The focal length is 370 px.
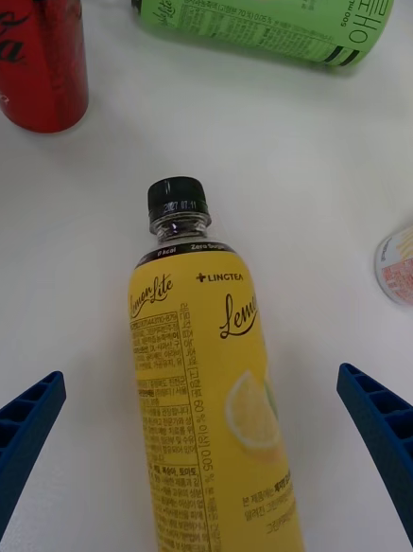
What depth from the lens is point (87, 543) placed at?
0.595ft

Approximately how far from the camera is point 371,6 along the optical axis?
0.232m

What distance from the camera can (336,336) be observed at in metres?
0.238

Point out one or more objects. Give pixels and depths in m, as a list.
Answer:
- red can [33, 52]: 0.161 m

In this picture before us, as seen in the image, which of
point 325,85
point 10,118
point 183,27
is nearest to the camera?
point 10,118

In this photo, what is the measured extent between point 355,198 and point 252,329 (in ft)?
0.510

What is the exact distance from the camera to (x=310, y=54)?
25.8 centimetres

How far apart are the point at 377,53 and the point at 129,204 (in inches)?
9.83

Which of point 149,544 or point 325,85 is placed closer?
point 149,544

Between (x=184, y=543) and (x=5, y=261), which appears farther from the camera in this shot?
(x=5, y=261)

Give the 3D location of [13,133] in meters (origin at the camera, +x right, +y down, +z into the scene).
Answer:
(-0.115, -0.085, 0.216)

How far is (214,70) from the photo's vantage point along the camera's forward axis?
261 mm

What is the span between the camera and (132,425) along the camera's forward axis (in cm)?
19.8

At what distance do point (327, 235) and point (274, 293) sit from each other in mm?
58

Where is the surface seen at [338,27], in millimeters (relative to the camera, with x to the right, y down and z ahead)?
(86, -161, 238)

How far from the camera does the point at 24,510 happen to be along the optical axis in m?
0.178

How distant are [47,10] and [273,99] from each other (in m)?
0.166

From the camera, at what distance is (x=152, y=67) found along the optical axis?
24.9 centimetres
